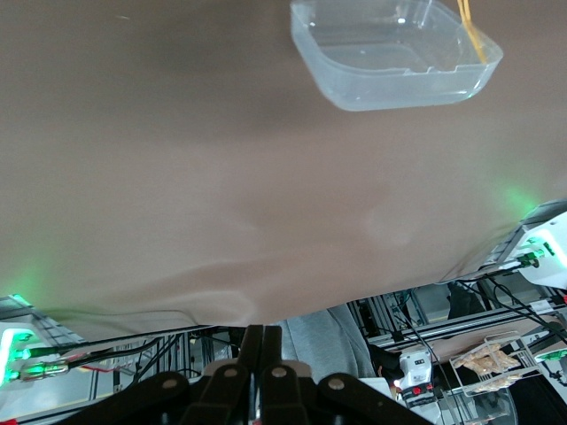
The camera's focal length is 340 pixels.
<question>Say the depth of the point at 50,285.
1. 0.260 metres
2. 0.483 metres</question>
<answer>2</answer>
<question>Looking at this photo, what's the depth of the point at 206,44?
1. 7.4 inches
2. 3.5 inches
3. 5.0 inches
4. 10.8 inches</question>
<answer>4</answer>
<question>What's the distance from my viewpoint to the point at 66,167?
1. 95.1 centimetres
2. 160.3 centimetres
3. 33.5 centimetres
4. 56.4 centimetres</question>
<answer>3</answer>
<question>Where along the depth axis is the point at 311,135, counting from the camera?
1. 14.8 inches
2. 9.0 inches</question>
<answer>1</answer>
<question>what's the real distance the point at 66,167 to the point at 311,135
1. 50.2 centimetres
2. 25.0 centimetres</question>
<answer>2</answer>
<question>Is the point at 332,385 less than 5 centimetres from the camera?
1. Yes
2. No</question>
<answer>2</answer>
